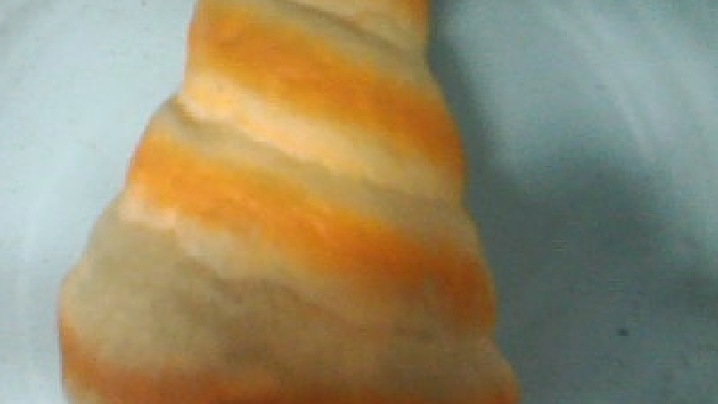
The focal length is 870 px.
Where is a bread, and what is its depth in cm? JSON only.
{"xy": [285, 369], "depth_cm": 13.5}
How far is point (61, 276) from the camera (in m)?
0.181
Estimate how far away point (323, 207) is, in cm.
14.6
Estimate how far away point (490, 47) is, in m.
0.186
